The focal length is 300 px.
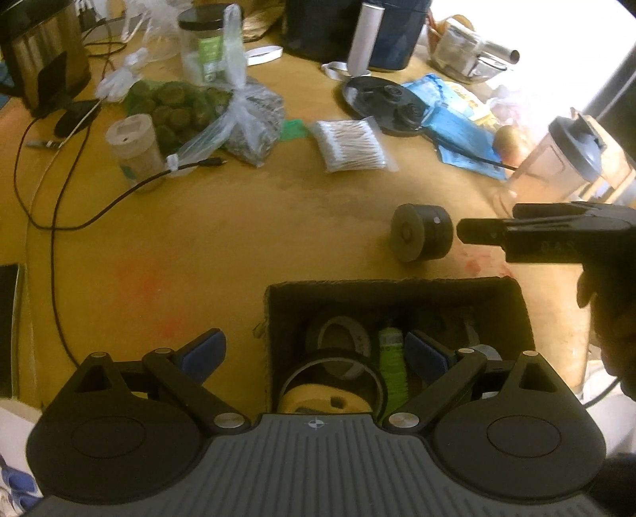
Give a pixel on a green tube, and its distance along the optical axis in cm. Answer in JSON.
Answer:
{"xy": [391, 366], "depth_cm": 21.6}

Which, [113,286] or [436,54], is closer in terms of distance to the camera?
[113,286]

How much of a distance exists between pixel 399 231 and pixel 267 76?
1.043ft

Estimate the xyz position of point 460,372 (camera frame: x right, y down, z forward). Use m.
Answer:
(0.044, 0.032, 0.080)

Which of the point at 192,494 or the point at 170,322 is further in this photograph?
the point at 170,322

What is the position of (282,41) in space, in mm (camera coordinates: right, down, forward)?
(-66, -407, 416)

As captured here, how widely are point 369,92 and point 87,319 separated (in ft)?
1.418

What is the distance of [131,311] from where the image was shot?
0.221 m

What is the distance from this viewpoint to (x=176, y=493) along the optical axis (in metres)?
0.036

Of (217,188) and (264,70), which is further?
(264,70)

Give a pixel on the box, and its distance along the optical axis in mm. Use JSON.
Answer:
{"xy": [397, 290], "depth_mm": 211}

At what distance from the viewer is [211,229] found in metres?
0.259

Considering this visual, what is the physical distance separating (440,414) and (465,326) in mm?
225

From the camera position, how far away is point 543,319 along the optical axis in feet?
0.936

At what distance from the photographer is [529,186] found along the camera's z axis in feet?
0.956

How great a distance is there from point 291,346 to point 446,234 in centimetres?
16.1

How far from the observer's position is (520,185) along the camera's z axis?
0.306 meters

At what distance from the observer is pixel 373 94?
1.154 feet

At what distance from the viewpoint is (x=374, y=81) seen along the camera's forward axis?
0.367 metres
